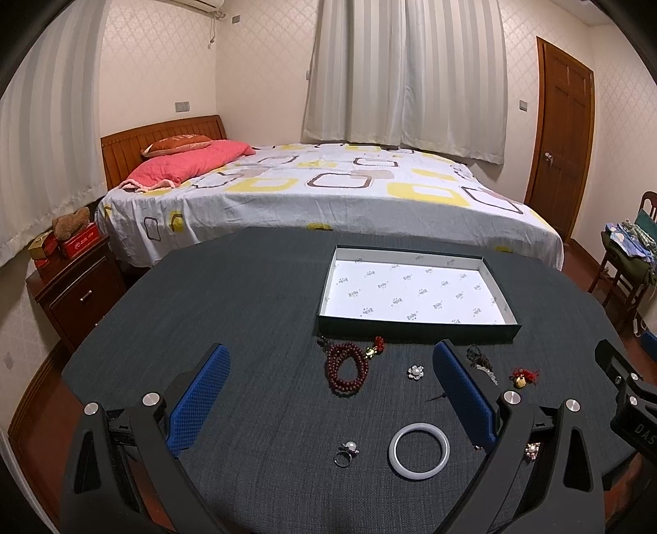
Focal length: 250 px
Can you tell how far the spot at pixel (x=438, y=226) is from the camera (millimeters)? 655
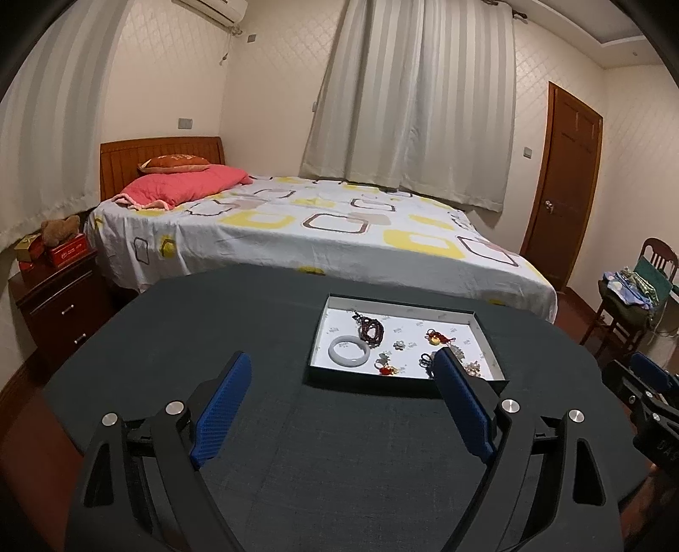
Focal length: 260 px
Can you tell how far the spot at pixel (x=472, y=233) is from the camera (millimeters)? 1103
